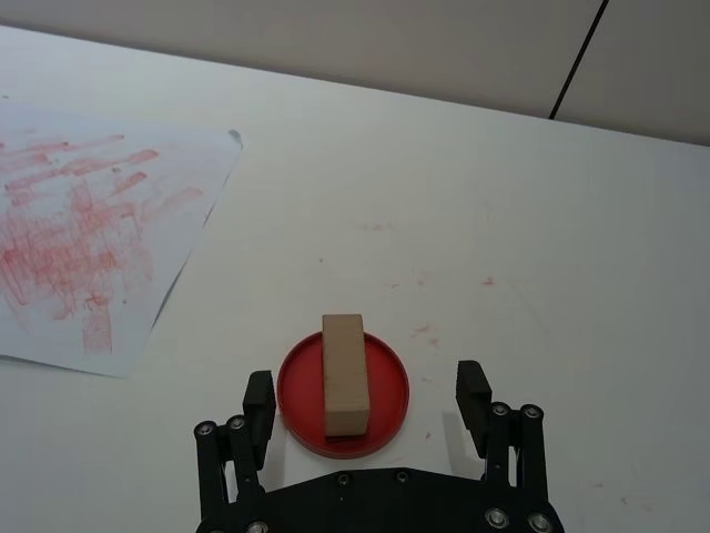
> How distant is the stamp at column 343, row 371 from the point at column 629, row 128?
37.5 centimetres
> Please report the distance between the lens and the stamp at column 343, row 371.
18.4 centimetres
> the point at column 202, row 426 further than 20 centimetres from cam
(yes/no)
No
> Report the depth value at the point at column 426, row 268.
27.2 centimetres
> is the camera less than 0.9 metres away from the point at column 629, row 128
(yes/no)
Yes
